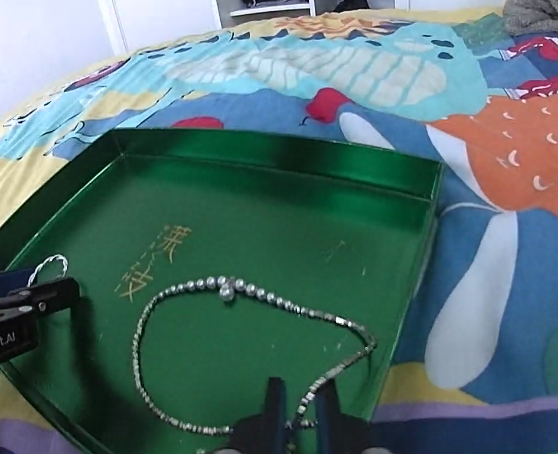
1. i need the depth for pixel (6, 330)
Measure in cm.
Maybe 11.7 centimeters.
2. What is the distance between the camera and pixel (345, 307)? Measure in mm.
About 173 millimeters.
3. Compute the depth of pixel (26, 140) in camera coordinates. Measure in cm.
Approximately 49.7 centimeters.
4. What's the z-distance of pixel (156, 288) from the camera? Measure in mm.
About 201 millimeters from the camera.
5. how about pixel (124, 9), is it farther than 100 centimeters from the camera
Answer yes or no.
Yes.
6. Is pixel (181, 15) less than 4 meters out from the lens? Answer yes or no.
Yes.
